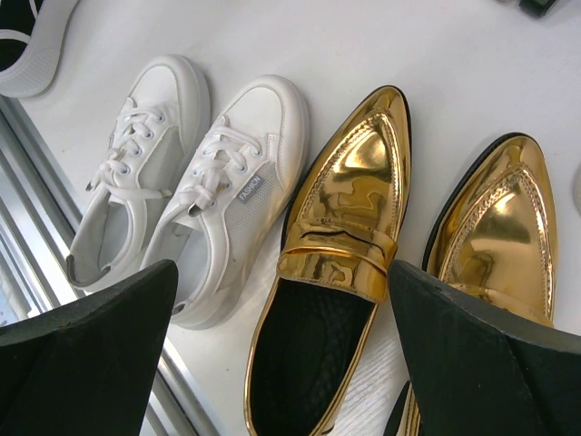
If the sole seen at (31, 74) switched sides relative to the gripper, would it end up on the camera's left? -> No
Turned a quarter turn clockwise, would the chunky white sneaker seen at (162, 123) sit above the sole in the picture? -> No
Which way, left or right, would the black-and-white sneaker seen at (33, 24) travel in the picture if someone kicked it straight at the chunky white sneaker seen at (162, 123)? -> Right
